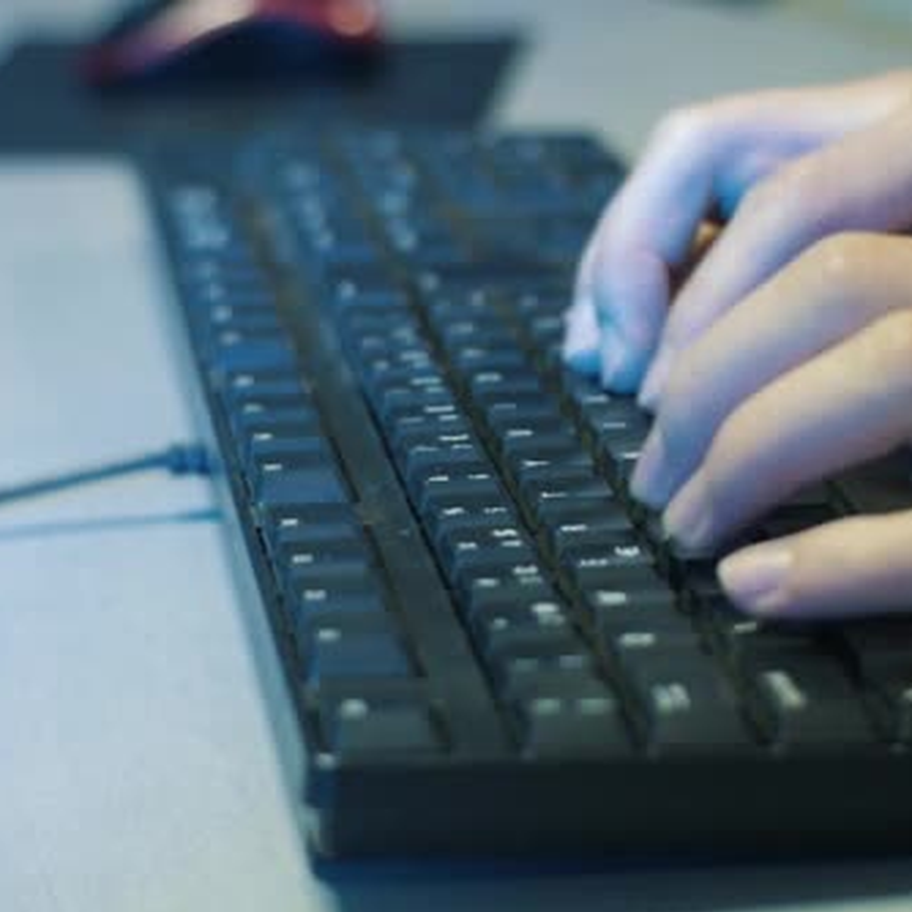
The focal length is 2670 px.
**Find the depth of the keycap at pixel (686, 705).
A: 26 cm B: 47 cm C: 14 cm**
B

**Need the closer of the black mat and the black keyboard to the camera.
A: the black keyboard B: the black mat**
A

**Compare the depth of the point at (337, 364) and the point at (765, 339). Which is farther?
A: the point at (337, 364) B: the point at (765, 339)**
A

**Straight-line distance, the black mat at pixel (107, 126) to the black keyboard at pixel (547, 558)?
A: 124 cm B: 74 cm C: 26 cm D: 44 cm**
D

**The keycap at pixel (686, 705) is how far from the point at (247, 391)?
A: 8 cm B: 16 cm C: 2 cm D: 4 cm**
B

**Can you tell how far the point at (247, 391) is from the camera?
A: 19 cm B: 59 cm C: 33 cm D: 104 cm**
B

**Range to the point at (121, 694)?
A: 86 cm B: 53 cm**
B

